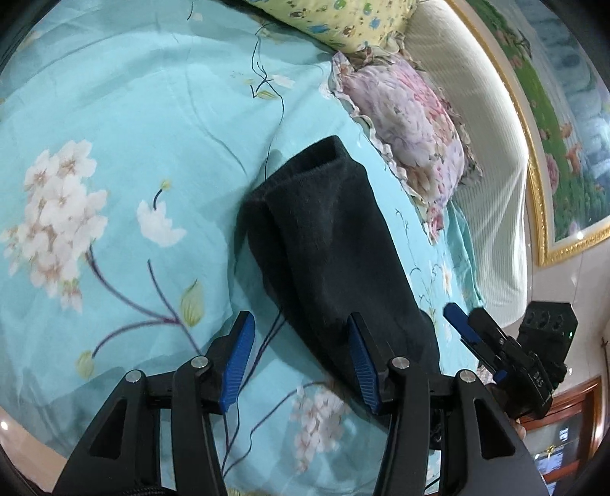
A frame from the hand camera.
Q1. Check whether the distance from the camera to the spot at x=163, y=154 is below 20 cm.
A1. Yes

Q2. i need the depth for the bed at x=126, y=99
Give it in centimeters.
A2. 8.0

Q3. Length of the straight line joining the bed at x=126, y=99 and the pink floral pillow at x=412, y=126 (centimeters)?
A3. 46.1

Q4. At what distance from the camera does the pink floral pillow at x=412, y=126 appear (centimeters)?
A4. 37.1

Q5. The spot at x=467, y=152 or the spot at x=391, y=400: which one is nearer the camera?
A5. spot at x=391, y=400

